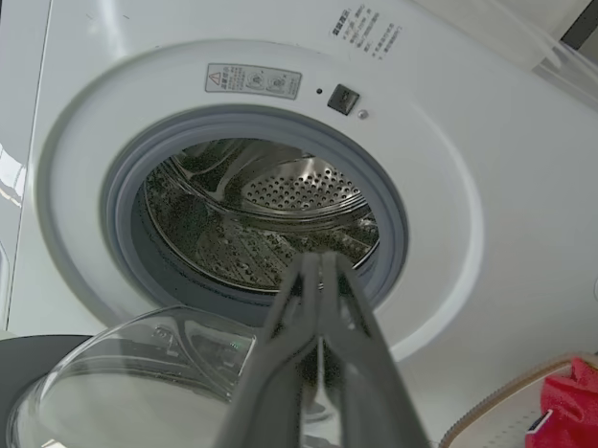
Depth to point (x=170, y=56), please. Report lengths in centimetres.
40.8 centimeters
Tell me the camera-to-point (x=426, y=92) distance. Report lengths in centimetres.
39.1 centimeters
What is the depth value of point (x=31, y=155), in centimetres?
47.0 centimeters
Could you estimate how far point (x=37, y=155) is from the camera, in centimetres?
46.9 centimeters
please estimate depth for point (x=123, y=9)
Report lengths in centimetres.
37.4 centimeters
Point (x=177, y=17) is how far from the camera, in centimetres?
37.3 centimeters
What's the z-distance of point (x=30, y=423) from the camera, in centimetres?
33.5 centimeters
